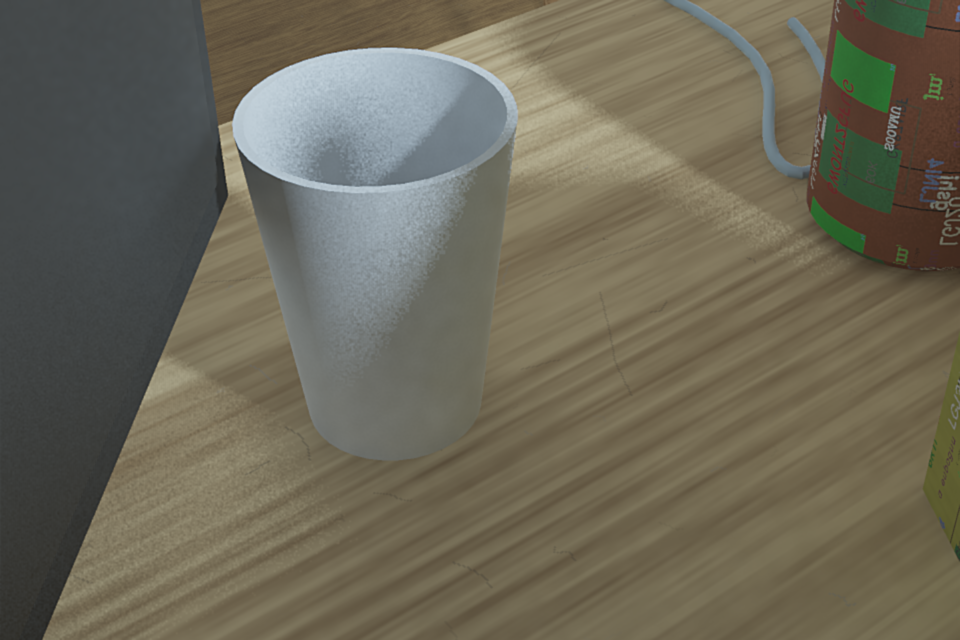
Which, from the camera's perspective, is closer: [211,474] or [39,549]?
[39,549]

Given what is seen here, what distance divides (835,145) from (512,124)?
0.167m

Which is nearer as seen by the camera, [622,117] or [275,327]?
[275,327]

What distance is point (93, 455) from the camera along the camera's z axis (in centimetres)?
33.2

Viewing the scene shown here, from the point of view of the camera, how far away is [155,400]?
496mm

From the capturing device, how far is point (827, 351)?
51.0 centimetres

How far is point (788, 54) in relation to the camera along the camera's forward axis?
0.680 meters

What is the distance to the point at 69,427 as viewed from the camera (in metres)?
0.316

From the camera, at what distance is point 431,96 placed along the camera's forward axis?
46.0 cm

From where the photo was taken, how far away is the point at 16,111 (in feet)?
0.921

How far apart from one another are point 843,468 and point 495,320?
134 mm

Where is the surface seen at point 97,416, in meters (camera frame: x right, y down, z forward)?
(-0.087, 0.022, 0.334)

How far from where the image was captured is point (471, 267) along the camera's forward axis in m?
0.428

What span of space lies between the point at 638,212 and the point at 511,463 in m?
0.151

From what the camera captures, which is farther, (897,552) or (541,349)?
(541,349)

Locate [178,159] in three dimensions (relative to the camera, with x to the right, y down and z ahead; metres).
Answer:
(-0.079, -0.042, 0.387)

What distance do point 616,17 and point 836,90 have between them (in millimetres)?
207

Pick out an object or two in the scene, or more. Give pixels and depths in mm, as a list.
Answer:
- cup (383, 251): 408 mm
